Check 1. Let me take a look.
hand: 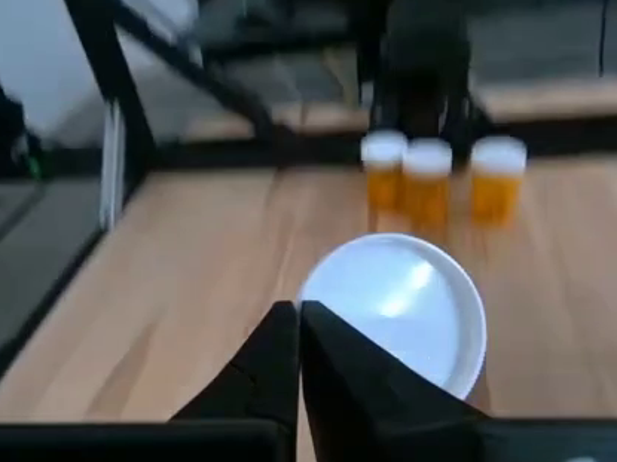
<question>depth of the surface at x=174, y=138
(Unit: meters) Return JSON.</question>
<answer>{"result_m": 0.675}</answer>
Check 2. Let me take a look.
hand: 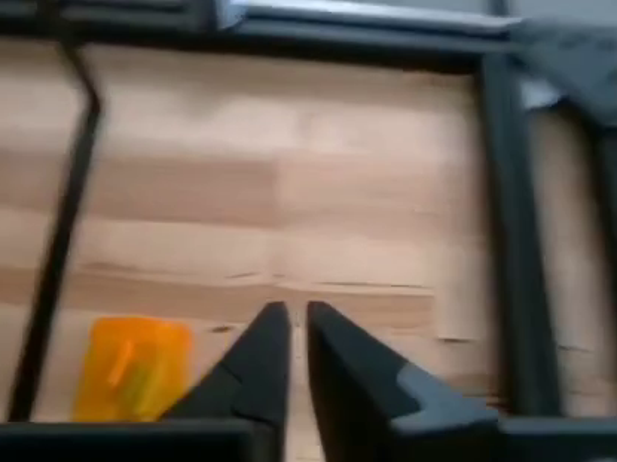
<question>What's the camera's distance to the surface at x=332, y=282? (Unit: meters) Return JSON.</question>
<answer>{"result_m": 0.229}</answer>
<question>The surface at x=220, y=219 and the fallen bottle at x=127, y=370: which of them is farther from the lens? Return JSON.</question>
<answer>{"result": "surface at x=220, y=219"}</answer>
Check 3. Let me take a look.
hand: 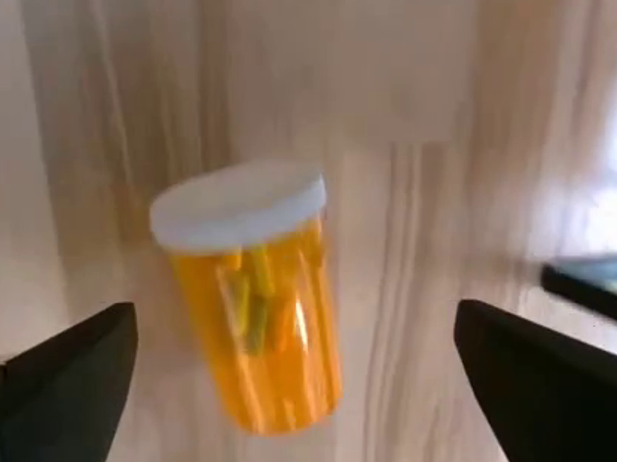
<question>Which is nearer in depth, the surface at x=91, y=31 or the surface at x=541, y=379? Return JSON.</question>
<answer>{"result": "surface at x=541, y=379"}</answer>
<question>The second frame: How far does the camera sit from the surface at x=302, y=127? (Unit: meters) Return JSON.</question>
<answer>{"result_m": 0.255}</answer>
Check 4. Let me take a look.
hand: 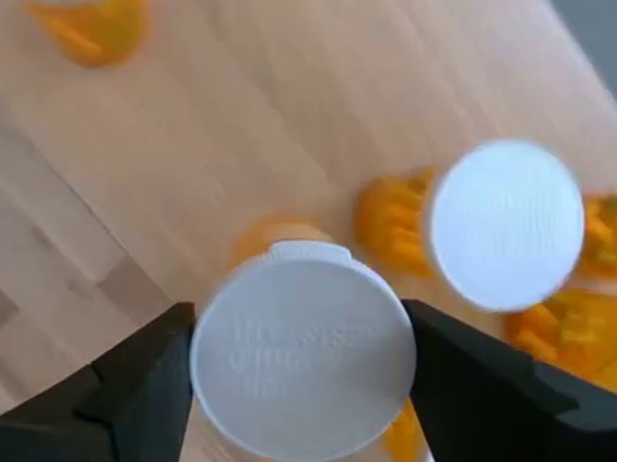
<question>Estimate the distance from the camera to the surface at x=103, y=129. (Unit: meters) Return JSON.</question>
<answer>{"result_m": 0.160}</answer>
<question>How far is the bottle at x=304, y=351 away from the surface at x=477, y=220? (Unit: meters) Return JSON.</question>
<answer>{"result_m": 0.061}</answer>
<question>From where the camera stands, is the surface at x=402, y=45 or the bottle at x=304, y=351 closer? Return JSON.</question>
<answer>{"result": "bottle at x=304, y=351"}</answer>
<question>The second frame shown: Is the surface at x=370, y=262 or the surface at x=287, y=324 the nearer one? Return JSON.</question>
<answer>{"result": "surface at x=287, y=324"}</answer>
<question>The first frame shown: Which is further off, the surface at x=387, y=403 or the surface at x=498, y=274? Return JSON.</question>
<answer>{"result": "surface at x=498, y=274"}</answer>
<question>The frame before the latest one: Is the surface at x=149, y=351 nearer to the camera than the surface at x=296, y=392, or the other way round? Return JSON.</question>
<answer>{"result": "surface at x=296, y=392"}</answer>
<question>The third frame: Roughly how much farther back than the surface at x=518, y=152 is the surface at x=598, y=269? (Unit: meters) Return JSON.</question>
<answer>{"result_m": 0.028}</answer>
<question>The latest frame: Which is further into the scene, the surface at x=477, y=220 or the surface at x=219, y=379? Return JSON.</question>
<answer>{"result": "surface at x=477, y=220"}</answer>
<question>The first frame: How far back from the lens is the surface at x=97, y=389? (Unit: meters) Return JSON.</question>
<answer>{"result_m": 0.379}</answer>
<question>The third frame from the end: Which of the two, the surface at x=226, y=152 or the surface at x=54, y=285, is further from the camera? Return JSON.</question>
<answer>{"result": "surface at x=226, y=152"}</answer>
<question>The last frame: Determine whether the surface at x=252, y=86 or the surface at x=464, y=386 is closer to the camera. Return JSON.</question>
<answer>{"result": "surface at x=464, y=386"}</answer>
